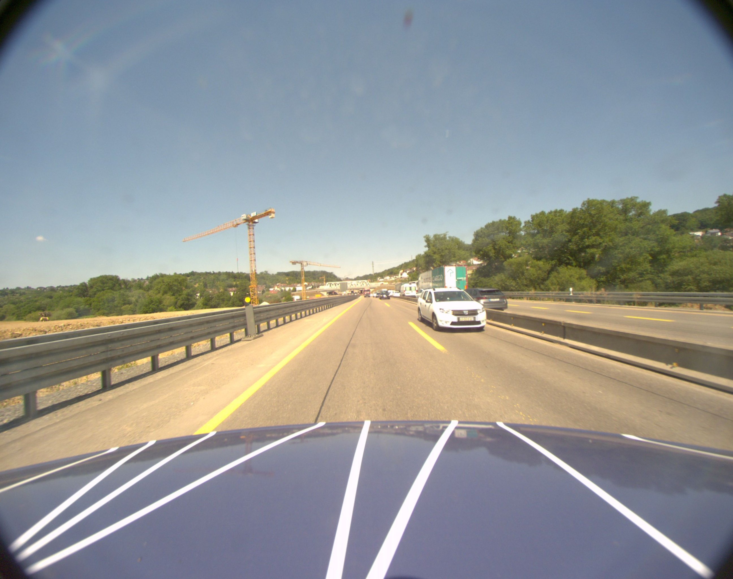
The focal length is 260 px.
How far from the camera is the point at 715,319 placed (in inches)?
405

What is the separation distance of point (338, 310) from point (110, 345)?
707 inches

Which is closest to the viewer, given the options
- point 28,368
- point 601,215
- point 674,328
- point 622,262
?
point 28,368

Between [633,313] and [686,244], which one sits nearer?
[633,313]

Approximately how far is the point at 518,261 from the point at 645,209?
3457 centimetres

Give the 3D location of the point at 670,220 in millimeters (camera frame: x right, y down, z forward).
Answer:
(77930, -18514, 66330)

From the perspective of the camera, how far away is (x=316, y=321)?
47.6 feet

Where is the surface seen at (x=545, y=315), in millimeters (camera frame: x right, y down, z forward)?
(8848, 1175, 12801)

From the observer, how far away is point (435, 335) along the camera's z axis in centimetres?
863

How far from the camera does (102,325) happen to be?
11.8 metres

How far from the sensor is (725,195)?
211 feet

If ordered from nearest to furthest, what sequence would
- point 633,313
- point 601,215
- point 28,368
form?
point 28,368, point 633,313, point 601,215

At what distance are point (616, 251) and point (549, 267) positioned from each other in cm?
1490

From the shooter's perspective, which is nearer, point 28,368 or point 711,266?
point 28,368

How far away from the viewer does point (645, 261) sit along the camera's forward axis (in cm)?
6808

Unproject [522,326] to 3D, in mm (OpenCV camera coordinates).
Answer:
(4806, 1064, 7995)

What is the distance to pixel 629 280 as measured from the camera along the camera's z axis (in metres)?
73.7

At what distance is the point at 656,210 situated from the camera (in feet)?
230

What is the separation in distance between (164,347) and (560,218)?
94.3m

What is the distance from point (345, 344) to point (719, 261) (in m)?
85.5

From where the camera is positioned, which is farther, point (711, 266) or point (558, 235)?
point (558, 235)

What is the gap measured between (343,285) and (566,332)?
120ft

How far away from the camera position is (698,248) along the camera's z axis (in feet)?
190
